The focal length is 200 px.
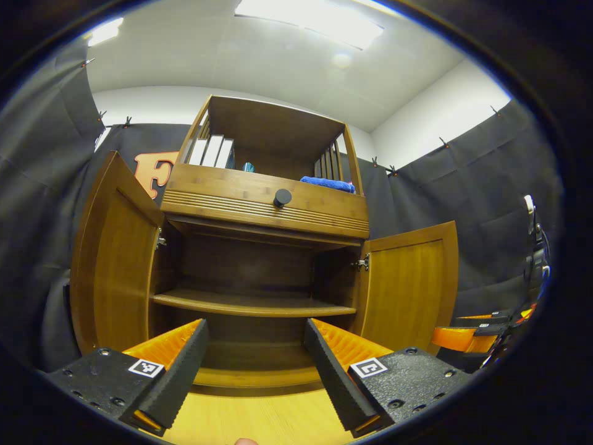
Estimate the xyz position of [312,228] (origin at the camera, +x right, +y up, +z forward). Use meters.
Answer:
(0.040, -0.018, 0.477)

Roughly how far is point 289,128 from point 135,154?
78.5 centimetres

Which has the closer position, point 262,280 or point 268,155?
point 262,280

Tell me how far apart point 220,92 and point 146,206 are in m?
2.141

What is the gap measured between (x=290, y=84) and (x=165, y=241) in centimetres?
234.6

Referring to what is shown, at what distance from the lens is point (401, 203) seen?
139.2cm

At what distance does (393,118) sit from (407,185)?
163.8 centimetres

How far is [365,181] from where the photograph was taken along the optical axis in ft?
4.644

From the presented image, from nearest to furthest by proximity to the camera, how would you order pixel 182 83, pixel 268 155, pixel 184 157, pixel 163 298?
1. pixel 163 298
2. pixel 184 157
3. pixel 268 155
4. pixel 182 83

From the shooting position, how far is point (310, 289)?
785 mm

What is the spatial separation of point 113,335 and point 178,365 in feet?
0.758

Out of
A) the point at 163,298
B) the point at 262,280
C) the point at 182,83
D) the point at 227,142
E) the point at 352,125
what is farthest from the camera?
the point at 352,125

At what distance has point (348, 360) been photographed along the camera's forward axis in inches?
3.08

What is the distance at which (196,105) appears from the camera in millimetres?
1295

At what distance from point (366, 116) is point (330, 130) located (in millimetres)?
2105

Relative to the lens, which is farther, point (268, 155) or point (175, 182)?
point (268, 155)

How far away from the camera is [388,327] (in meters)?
0.361

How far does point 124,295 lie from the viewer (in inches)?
7.95

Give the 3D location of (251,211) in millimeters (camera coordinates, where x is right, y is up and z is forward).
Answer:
(-102, 30, 438)

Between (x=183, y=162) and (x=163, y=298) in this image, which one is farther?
(x=183, y=162)

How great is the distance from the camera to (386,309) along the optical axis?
389 mm

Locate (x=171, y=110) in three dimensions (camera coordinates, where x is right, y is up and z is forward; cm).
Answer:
(-98.8, 109.9, 116.9)

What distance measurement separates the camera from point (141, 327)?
0.817 ft
